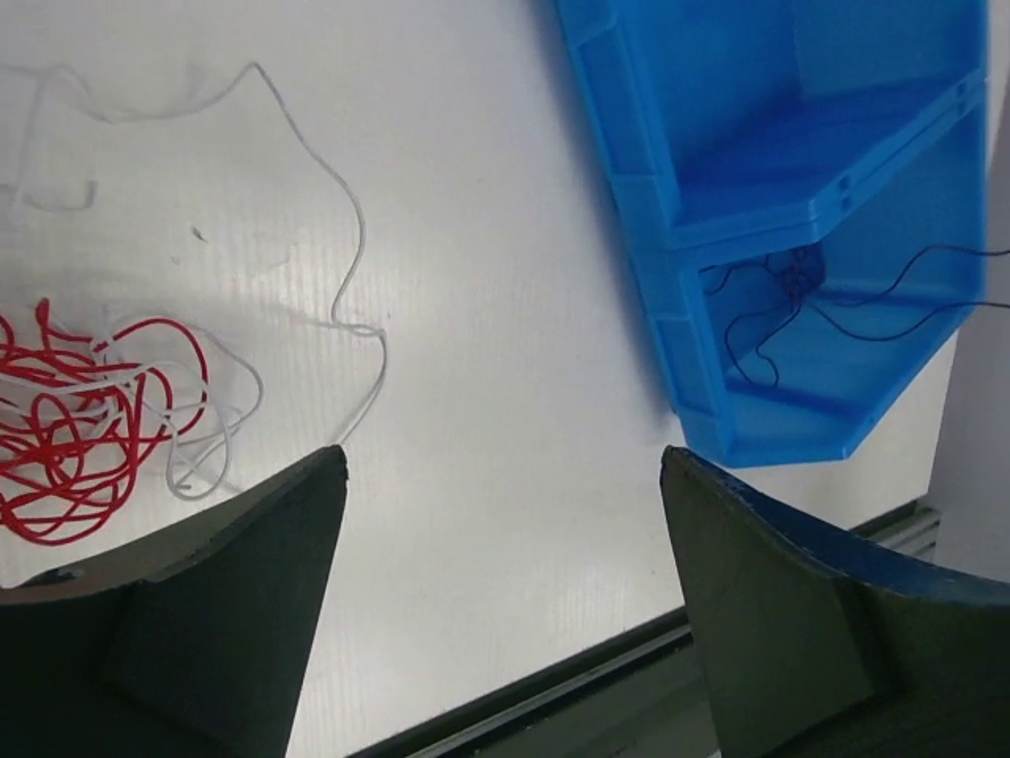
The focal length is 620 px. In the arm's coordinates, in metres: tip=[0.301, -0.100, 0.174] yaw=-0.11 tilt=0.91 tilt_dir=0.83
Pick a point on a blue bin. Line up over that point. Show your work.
Blue bin: pixel (783, 138)
Going straight down, the gripper lands at: (290, 373)
Error right in the picture: about 0.295 m
Error up in the picture: about 0.125 m
Picture right, in the arm's axes = (cos(yaw), sin(yaw)) = (cos(-0.11), sin(-0.11)) = (0.994, -0.110)
Picture up, in the arm's axes = (-sin(yaw), cos(yaw)) = (0.110, 0.994)
Move = error right * picture right + error up * picture up = 0.295 * (0.994, -0.110) + 0.125 * (0.110, 0.994) = (0.307, 0.092) m
Target = tip + move = (0.301, -0.100) + (0.307, 0.092) = (0.608, -0.008) m
Length of the move = sqrt(0.307^2 + 0.092^2) = 0.320 m
Lined up already (within 0.02 m)? 0.320 >= 0.02, so no
